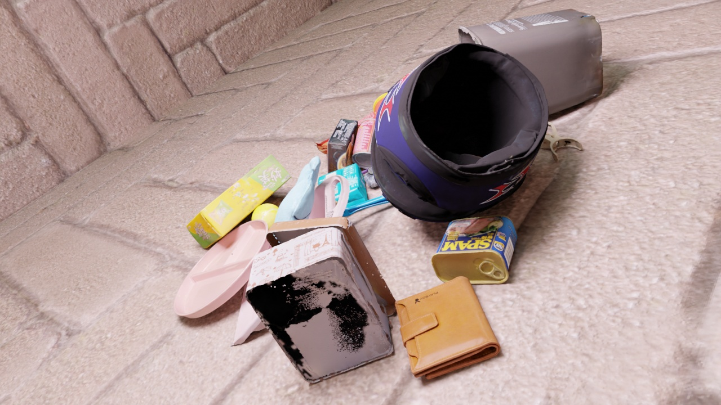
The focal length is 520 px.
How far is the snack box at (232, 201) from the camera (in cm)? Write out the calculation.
Edge pixels: (194, 238), (282, 165)
Real size ≈ 24.9 cm
Size in pixels = √((282 − 194)² + (238 − 165)²) = 114 px
Distance = focal length × real size ÷ size in pixels = 520 × 24.9 ÷ 114 = 113.6 cm
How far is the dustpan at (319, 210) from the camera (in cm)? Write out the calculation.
Edge pixels: (344, 178), (233, 346)
Real size ≈ 33.5 cm
Size in pixels = √((344 − 233)² + (346 − 178)²) = 201 px
Distance = focal length × real size ÷ size in pixels = 520 × 33.5 ÷ 201 = 86.7 cm
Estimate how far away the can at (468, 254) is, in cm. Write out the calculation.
Edge pixels: (432, 255), (512, 255)
Real size ≈ 11.0 cm
Size in pixels = 512 − 432 = 80 px
Distance = focal length × real size ÷ size in pixels = 520 × 11.0 ÷ 80 = 71.5 cm
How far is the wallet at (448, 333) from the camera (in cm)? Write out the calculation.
Edge pixels: (404, 345), (484, 313)
Real size ≈ 10.9 cm
Size in pixels = √((484 − 404)² + (345 − 313)²) = 86 px
Distance = focal length × real size ÷ size in pixels = 520 × 10.9 ÷ 86 = 65.9 cm
